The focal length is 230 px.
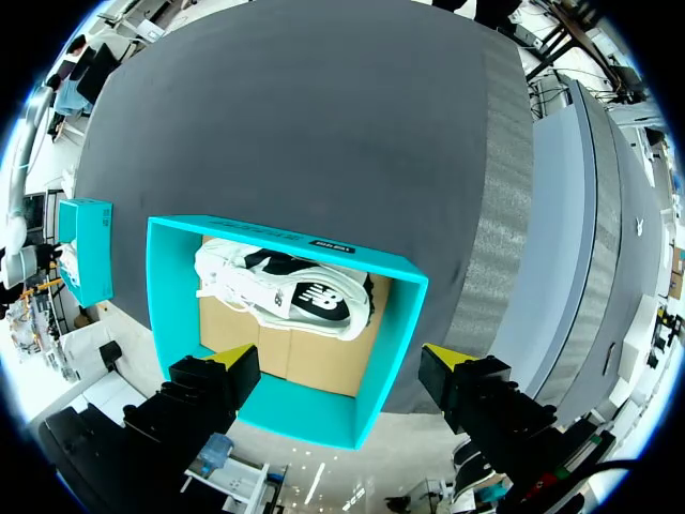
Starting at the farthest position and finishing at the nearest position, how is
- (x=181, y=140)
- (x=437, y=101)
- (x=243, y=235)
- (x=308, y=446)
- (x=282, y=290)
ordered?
(x=308, y=446) → (x=181, y=140) → (x=437, y=101) → (x=282, y=290) → (x=243, y=235)

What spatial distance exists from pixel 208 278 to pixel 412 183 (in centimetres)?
35.2

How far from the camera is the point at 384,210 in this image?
340mm

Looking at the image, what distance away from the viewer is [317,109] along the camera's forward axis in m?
0.319

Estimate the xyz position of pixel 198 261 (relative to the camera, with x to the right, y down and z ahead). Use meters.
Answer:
(-0.230, -0.001, 0.314)

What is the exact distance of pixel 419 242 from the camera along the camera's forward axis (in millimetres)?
344

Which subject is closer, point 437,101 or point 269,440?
point 437,101

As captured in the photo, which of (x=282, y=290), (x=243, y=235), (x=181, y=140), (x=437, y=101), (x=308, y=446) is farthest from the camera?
(x=308, y=446)

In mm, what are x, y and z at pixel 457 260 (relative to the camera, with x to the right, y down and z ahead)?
(195, -2, 343)

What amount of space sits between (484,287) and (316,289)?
0.295m

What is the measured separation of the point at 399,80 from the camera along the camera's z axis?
29.6 centimetres

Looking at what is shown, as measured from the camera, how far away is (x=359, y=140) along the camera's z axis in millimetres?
324

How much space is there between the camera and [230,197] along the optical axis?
0.357m

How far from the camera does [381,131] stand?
0.318 metres

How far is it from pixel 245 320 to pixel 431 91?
546 mm

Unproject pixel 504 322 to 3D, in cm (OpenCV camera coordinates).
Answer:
(32.9, 12.2, 35.7)

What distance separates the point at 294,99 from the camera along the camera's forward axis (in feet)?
1.043

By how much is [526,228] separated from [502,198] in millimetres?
82

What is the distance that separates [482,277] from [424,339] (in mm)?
153

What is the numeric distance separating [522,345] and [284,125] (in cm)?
66.3

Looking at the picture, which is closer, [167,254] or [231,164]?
[167,254]

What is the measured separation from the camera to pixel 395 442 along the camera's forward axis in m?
1.310

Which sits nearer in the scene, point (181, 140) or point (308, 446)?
point (181, 140)
